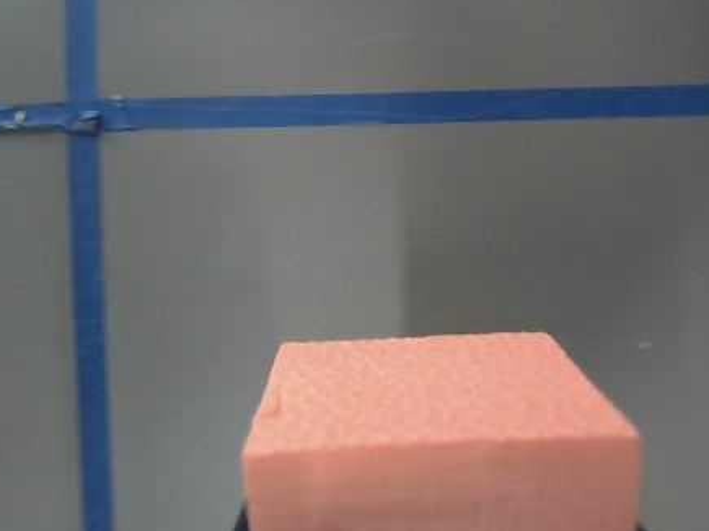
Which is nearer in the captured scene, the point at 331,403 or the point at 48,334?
the point at 331,403

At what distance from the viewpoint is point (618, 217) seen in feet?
0.781

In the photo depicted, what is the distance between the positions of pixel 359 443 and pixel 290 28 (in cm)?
15.5

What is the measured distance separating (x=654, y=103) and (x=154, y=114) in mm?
158

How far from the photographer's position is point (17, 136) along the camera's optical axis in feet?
0.777

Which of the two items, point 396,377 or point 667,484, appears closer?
point 396,377

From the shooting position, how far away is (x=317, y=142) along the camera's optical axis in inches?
9.33

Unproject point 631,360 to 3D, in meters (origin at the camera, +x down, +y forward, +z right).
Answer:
(0.030, 0.241, 0.088)

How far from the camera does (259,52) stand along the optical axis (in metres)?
0.235

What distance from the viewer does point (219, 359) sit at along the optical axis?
241mm

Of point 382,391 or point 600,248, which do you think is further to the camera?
point 600,248

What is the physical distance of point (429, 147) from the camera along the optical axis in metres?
0.237

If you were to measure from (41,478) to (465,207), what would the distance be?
15.8 centimetres

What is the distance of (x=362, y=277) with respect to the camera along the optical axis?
239 millimetres

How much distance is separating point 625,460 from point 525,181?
0.126m

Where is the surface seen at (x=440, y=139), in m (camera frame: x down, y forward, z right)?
(-0.040, 0.237, 0.027)

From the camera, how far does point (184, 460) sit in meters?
0.242

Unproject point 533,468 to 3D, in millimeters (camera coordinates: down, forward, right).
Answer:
(32, 121, 28)

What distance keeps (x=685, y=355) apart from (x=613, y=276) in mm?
34

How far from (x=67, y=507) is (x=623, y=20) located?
0.765ft

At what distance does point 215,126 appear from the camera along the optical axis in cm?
23.7
